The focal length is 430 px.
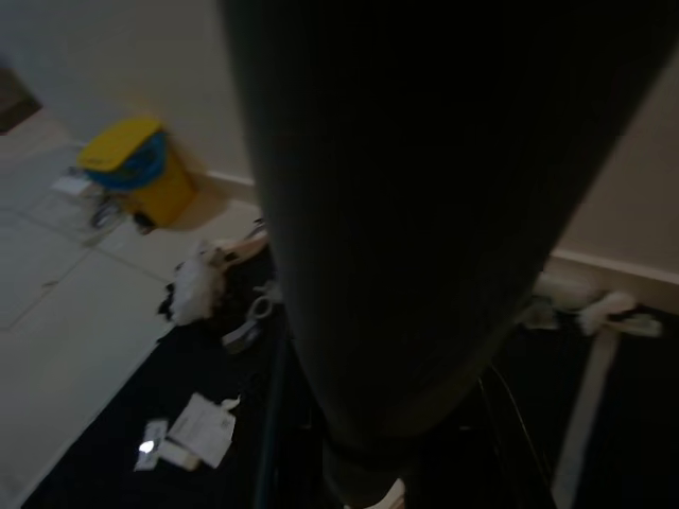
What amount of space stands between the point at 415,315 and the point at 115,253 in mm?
1241

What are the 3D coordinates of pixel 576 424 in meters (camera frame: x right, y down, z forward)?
(0.343, 0.249, 0.611)

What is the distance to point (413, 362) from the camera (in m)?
0.06

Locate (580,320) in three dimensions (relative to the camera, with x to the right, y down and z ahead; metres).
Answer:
(0.383, 0.107, 0.672)

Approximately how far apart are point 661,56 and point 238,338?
835 mm

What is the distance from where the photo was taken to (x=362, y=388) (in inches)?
2.54

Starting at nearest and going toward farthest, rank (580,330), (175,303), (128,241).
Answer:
1. (580,330)
2. (175,303)
3. (128,241)

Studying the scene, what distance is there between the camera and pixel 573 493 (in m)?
0.56

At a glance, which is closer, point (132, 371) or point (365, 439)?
point (365, 439)

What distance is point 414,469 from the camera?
71 mm

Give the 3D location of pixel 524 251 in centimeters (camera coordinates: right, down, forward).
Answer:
(2.2, 0.0, 5.1)

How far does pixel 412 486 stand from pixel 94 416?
3.085 feet

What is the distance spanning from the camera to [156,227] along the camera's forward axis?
116.3 cm

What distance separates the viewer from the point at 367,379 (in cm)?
6.3

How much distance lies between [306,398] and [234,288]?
2.915 feet

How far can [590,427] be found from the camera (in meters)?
0.60

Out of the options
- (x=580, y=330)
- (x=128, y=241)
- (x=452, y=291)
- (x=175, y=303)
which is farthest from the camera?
(x=128, y=241)

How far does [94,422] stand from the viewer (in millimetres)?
813

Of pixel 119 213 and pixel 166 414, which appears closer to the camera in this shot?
pixel 166 414

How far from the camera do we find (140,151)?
40.67 inches

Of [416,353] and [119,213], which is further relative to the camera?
[119,213]

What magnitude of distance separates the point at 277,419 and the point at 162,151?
113.6 cm

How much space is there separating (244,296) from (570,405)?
0.63 m
